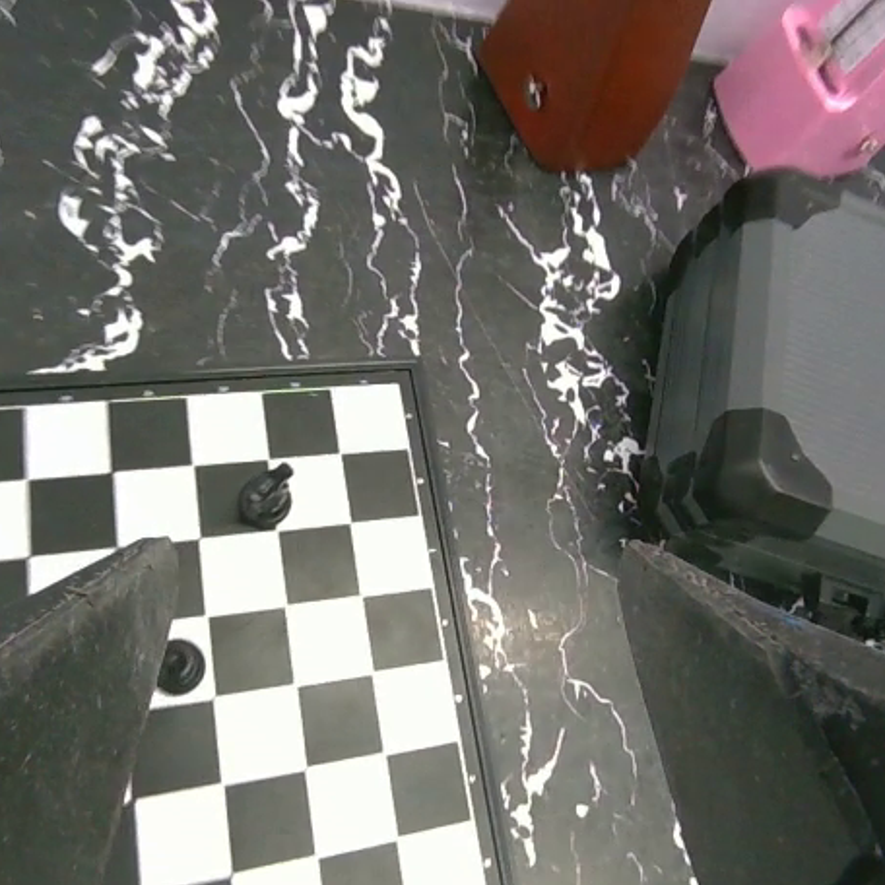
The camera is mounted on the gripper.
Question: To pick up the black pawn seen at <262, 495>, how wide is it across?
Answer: 2.3 cm.

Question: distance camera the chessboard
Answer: 32.6 cm.

